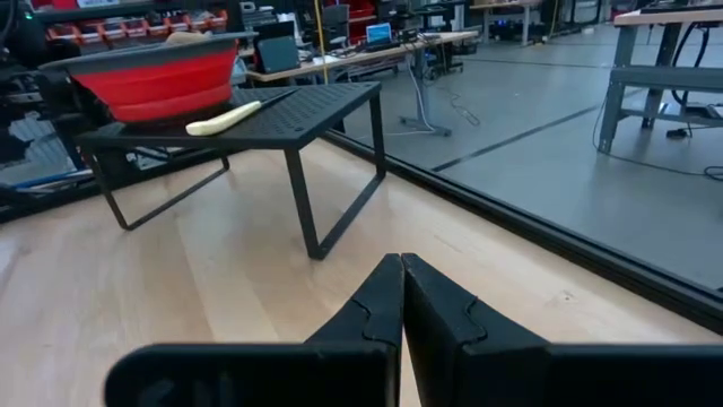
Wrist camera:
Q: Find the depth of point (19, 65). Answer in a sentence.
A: The range from the camera to point (19, 65) is 0.45 m.
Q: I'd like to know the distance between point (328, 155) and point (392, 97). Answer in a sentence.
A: Going straight from point (328, 155) to point (392, 97) covers 4.01 m.
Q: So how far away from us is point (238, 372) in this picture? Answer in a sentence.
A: Along the camera's viewing axis, point (238, 372) is 0.04 m out.
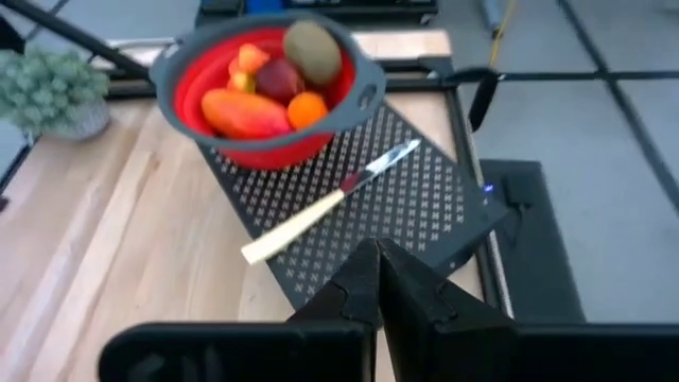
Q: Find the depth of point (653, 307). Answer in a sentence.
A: The range from the camera to point (653, 307) is 1.21 m.
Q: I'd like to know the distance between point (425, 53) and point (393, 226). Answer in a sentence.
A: Going straight from point (425, 53) to point (393, 226) covers 0.48 m.
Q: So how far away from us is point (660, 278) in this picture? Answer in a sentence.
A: Along the camera's viewing axis, point (660, 278) is 1.27 m out.
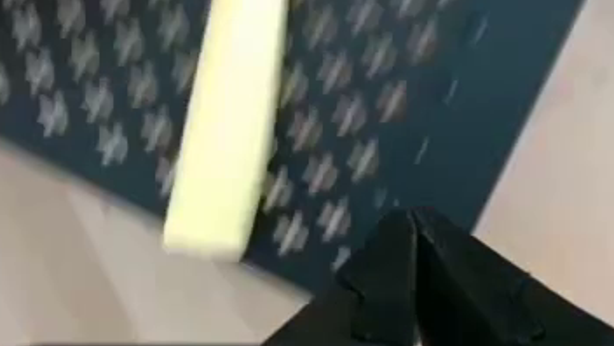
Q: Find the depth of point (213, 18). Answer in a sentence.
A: The range from the camera to point (213, 18) is 0.13 m.
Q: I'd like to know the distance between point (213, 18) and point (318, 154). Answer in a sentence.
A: Going straight from point (213, 18) to point (318, 154) covers 0.04 m.
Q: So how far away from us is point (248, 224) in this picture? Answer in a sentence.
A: Along the camera's viewing axis, point (248, 224) is 0.13 m out.
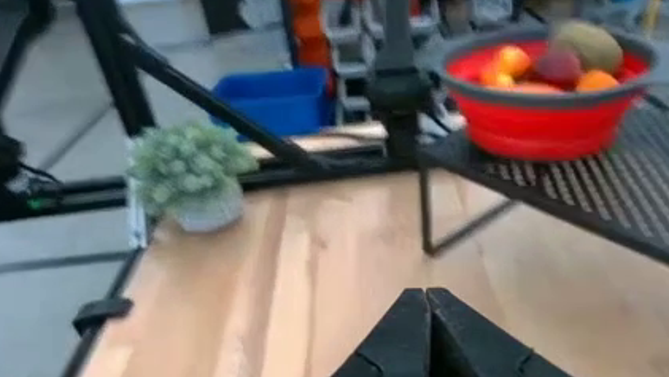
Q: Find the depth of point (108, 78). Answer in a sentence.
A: The range from the camera to point (108, 78) is 0.68 m.
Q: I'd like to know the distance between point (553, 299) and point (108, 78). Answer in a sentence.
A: Going straight from point (553, 299) to point (108, 78) covers 0.59 m.
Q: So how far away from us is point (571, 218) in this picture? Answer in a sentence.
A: Along the camera's viewing axis, point (571, 218) is 0.39 m out.
